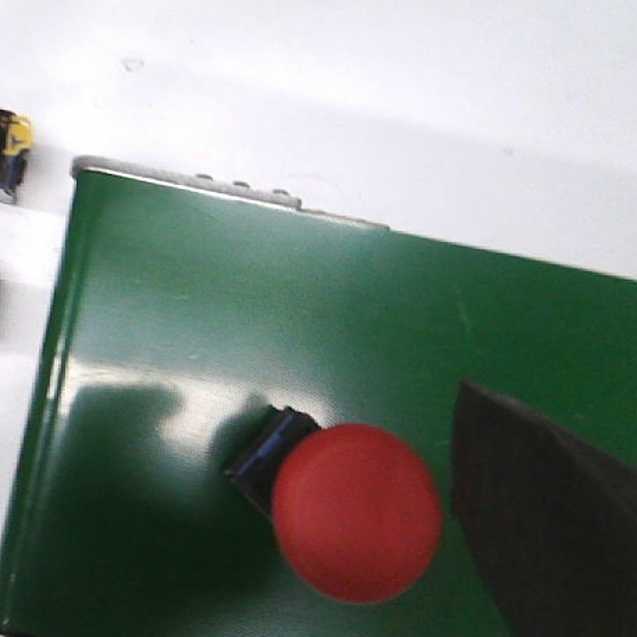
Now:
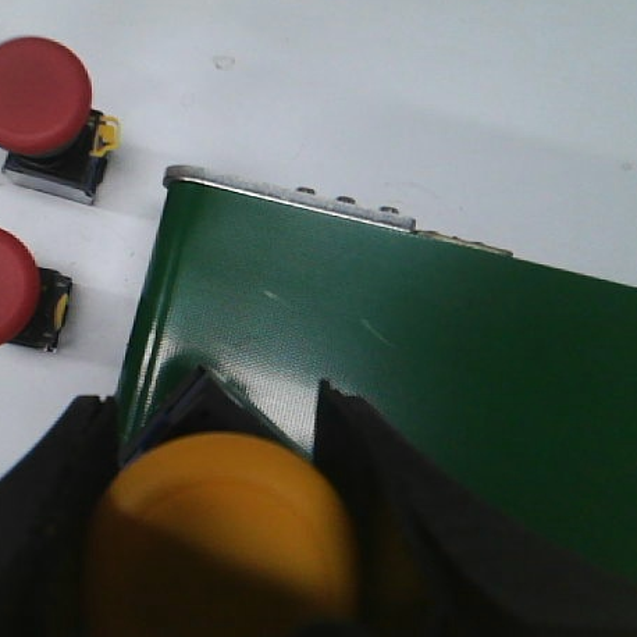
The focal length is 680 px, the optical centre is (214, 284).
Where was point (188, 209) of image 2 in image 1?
[95, 198]
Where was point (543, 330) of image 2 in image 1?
[420, 294]
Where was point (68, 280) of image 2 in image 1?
out of view
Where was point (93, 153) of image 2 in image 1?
[7, 152]
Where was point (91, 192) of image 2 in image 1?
[10, 191]
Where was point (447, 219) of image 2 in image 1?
[346, 205]
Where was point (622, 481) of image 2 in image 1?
hidden
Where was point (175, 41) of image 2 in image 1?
[89, 48]
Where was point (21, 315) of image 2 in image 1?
out of view
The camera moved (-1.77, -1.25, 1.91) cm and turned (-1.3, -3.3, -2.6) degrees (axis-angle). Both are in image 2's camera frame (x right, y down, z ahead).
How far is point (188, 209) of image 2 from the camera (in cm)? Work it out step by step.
Match in image 1: (95, 198)
Lens distortion: small
Without the rotation = (95, 198) rotated by (1.3, 3.3, 2.6) degrees = (139, 179)
Disparity in x = 139 - 188 = -49 px
Pixels from centre = 139 - 214 = -75 px
Depth = (focal length × move right - pixels from centre × move ahead) / disparity = (680 × (-1.77) - (-75) × 1.91) / (-49) = (-1203.6 - (-143.25)) / (-49) = -1060.35 / (-49) = 21.6 cm
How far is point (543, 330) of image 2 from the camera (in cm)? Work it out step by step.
Match in image 1: (420, 294)
Lens distortion: small
Without the rotation = (420, 294) rotated by (1.3, 3.3, 2.6) degrees = (463, 289)
Disparity in x = 463 - 543 = -80 px
Pixels from centre = 463 - 214 = 249 px
Depth = (focal length × move right - pixels from centre × move ahead) / disparity = (680 × (-1.77) - 249 × 1.91) / (-80) = (-1203.6 - 475.59) / (-80) = -1679.19 / (-80) = 21.0 cm
